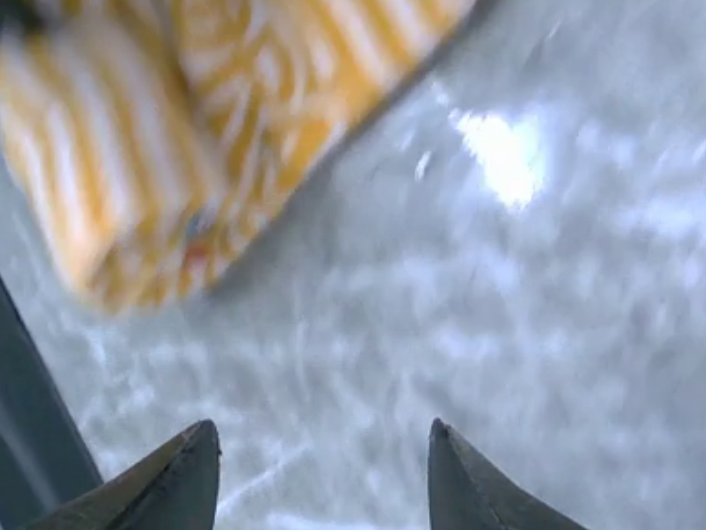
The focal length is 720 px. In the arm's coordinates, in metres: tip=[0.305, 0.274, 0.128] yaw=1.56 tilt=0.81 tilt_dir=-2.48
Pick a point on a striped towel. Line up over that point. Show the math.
Striped towel: at (219, 46)
Going straight down, the gripper lands at: (518, 330)
Offset right in the picture ≈ -0.115 m
Offset up in the picture ≈ 0.096 m
Picture right, in the arm's axes = (cos(yaw), sin(yaw)) = (cos(1.56), sin(1.56)) = (0.011, 1.000)
Picture up, in the arm's axes = (-sin(yaw), cos(yaw)) = (-1.000, 0.011)
Move = offset right × picture right + offset up × picture up = -0.115 × (0.011, 1.000) + 0.096 × (-1.000, 0.011) = (-0.097, -0.114) m
Target = tip + move = (0.305, 0.274) + (-0.097, -0.114) = (0.208, 0.160) m
Distance to move = √((-0.097)² + (-0.114)²) = 0.150 m
Lined up to begin with (within 0.02 m)? 0.150 ≥ 0.02, so no
